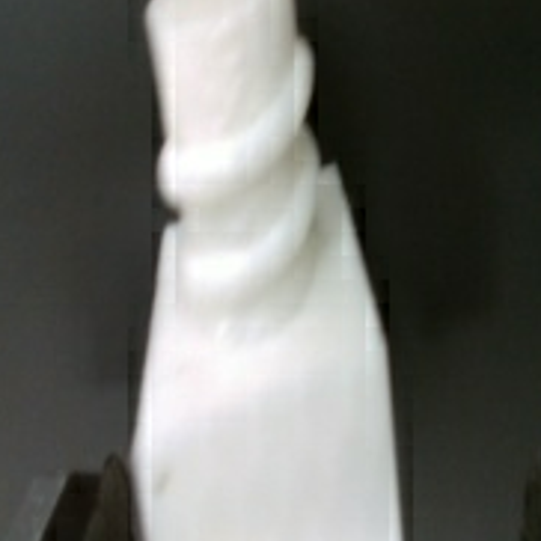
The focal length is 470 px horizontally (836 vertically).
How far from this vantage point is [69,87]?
0.093 meters

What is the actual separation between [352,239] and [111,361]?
0.175 ft

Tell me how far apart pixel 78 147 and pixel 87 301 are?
0.059 ft

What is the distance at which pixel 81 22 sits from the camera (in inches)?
3.59

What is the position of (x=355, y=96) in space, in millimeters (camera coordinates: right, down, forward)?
(17, -20, 95)

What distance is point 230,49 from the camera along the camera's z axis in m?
0.065

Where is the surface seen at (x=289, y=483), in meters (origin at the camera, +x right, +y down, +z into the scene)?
(0.003, 0.018, 0.072)

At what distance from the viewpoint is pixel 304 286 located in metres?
0.076

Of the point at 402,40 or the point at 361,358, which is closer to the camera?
the point at 361,358

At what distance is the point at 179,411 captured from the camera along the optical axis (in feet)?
0.237

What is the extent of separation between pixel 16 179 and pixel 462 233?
92 mm

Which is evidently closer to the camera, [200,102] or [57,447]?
[200,102]

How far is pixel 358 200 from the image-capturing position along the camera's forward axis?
98 mm

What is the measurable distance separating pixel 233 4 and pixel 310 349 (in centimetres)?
3.1

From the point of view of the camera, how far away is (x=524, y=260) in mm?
102

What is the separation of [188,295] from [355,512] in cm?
3.2

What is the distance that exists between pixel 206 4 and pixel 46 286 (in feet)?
0.177

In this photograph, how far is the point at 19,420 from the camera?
0.337 ft

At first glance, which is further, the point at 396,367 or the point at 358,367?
the point at 396,367

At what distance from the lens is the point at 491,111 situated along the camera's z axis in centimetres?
9.7

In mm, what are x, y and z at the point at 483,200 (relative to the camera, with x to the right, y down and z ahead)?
(46, -9, 100)
